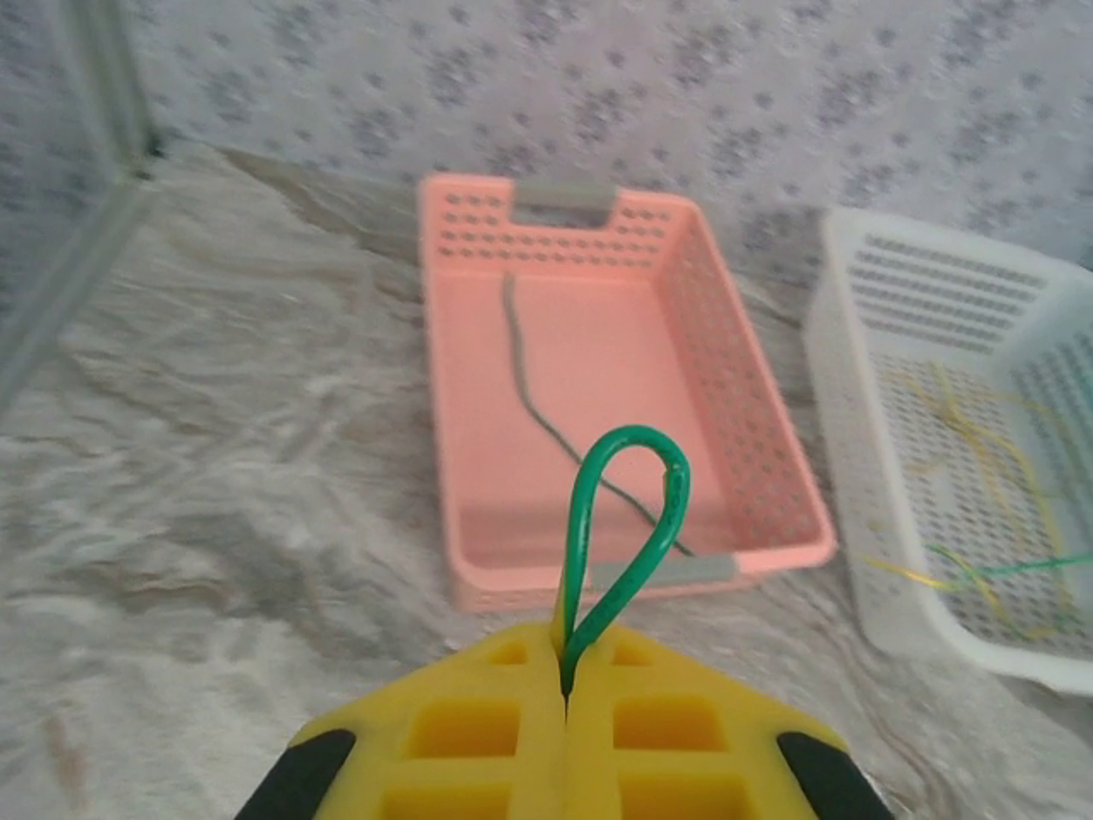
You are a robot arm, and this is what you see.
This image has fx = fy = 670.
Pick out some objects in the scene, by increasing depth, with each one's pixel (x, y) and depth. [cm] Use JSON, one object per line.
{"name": "pink plastic basket", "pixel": [613, 308], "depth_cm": 54.0}
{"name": "white plastic basket", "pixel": [902, 308], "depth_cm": 56.8}

